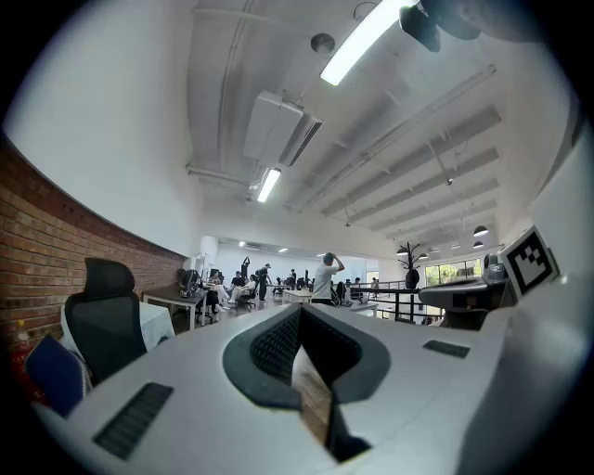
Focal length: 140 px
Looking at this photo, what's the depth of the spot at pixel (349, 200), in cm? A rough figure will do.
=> I'd estimate 379 cm.
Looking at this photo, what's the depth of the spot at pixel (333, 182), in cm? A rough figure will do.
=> I'd estimate 282 cm.
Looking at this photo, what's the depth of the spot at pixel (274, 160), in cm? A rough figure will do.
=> I'd estimate 172 cm.
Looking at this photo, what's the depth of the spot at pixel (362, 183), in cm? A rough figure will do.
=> I'd estimate 318 cm.
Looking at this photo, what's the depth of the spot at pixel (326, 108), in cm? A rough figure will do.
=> I'd estimate 149 cm.
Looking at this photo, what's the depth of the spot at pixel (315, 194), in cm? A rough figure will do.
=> I'd estimate 344 cm.
